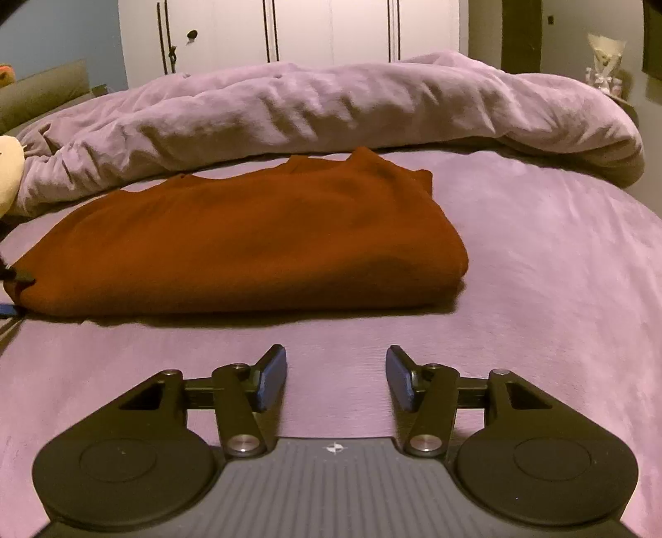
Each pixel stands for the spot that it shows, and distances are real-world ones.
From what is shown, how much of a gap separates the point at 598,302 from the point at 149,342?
1.090 feet

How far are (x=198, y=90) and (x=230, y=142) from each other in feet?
1.169

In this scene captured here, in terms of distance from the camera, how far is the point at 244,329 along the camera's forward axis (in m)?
0.186

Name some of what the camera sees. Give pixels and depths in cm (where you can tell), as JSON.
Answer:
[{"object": "pale plush toy", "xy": [8, 165]}, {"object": "rust-orange sweater", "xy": [248, 244]}, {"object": "lilac bed sheet", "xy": [538, 269], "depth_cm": 21.1}, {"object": "bunched lilac duvet", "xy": [331, 111], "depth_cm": 40.9}]

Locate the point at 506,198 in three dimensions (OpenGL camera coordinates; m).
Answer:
(0.196, 0.093, -0.305)

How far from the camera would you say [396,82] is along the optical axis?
391 millimetres

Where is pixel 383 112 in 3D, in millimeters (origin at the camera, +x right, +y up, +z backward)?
(71, 247, -405)

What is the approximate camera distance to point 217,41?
5.133 ft

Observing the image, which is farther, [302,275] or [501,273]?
[501,273]

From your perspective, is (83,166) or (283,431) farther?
(83,166)

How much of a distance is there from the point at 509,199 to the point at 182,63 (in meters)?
2.416

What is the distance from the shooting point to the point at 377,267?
0.608ft

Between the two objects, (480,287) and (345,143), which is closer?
(480,287)

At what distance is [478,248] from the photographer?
236 mm

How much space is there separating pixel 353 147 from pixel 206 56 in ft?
6.785

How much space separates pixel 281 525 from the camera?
36 mm

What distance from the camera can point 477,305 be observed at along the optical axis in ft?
0.621

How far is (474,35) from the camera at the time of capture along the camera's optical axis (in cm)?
263.2
